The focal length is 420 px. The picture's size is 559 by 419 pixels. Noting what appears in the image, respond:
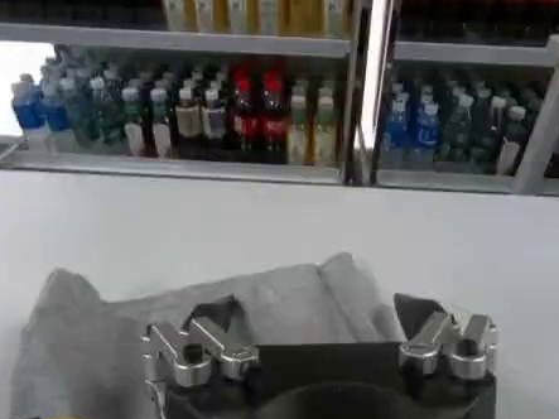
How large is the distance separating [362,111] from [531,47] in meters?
0.402

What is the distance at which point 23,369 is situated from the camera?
0.646 feet

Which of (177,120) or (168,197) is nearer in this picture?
(168,197)

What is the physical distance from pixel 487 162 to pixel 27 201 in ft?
3.516

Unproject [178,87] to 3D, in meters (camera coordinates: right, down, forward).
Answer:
(-0.269, -0.327, 1.149)

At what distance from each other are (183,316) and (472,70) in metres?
1.179

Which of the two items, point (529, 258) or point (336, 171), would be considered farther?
point (336, 171)

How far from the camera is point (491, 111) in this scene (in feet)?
3.304

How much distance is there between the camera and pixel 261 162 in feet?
3.766

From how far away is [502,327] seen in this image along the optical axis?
0.216 m

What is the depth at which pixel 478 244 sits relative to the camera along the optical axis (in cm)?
27.2

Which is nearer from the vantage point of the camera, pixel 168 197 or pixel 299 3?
pixel 168 197

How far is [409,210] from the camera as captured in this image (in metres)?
0.303

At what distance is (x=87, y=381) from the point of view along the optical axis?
7.65 inches

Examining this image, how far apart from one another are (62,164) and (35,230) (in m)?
0.982

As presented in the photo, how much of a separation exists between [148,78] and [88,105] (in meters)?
0.171

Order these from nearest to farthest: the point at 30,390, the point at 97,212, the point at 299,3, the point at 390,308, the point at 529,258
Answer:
the point at 30,390 < the point at 390,308 < the point at 529,258 < the point at 97,212 < the point at 299,3

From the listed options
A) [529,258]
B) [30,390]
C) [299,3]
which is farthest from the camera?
[299,3]

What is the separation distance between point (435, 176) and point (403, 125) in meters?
0.168

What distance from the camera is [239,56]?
3.934ft

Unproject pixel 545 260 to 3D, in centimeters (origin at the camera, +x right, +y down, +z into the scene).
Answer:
(17.4, 3.3, 25.9)

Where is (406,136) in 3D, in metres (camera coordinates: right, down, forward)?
(0.329, -0.186, 1.059)

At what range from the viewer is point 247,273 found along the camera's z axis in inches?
9.92
